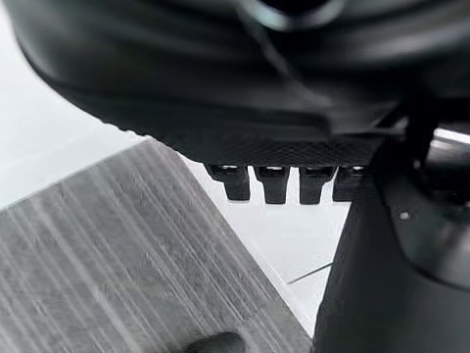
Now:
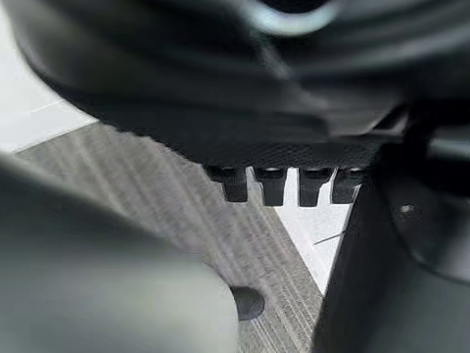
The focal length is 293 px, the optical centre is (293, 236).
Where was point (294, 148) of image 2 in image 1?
on the gripper
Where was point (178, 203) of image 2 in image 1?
[144, 256]
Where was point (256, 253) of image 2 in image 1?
[231, 299]
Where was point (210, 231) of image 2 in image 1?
[180, 282]
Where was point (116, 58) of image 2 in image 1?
on the gripper
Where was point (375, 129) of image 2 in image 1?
on the gripper
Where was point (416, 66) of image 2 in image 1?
on the gripper
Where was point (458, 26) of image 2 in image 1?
on the gripper
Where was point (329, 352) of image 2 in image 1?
on the gripper
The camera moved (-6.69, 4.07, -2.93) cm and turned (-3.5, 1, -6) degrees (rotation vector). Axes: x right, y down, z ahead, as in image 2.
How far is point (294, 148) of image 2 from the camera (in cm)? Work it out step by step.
In image 1: it moves with the camera, so can't triangulate
Estimated depth ≈ 6.6 cm
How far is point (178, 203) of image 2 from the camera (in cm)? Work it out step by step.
In image 1: (144, 256)
Lens distortion: small
Corrected for the turn = (144, 256) rotated by (3.5, -1, 6) degrees = (137, 222)
Parallax in x = 137 − 178 = -41 px
Pixels from centre = 137 − 293 = -156 px
Depth = (focal length × move right − pixels from centre × move ahead) ÷ parallax = (293 × (-6.69) − (-156) × (-2.93)) ÷ (-41) = (-1960.17 − 457.08) ÷ (-41) = -2417.25 ÷ (-41) = 59.0 cm
